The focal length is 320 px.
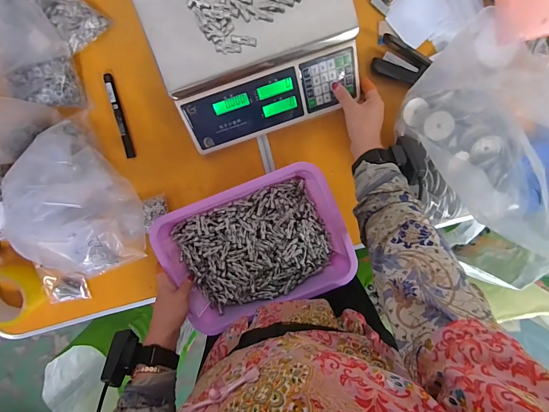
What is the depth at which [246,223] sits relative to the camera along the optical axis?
557 millimetres

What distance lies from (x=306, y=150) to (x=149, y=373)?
433 mm

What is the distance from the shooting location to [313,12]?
17.56 inches

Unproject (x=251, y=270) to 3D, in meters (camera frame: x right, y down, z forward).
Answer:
(-0.040, 0.113, 0.556)

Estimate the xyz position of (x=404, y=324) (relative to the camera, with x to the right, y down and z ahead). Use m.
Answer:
(0.128, 0.116, 0.314)

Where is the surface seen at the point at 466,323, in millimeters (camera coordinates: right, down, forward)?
(159, 97, 264)

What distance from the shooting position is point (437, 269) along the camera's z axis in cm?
32.5

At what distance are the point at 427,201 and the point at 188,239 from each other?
405mm

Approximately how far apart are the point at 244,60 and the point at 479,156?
14.98 inches

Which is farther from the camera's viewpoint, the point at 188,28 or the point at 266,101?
the point at 266,101

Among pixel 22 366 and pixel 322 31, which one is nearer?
pixel 322 31

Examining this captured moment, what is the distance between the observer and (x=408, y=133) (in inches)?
19.94

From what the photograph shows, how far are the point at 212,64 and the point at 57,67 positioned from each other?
0.260 metres

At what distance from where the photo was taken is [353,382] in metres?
0.234

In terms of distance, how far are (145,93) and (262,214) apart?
296 mm

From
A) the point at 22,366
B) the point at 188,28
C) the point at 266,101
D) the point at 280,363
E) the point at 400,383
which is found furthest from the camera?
the point at 22,366

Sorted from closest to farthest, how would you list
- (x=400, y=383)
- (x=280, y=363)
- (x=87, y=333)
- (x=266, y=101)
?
(x=400, y=383)
(x=280, y=363)
(x=266, y=101)
(x=87, y=333)

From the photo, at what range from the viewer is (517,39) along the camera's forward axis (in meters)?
0.485

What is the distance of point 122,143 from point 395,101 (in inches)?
18.96

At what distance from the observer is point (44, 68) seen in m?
0.499

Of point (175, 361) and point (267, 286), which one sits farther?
point (267, 286)

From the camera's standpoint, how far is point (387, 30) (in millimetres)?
548

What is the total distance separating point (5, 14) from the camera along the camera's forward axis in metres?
0.447
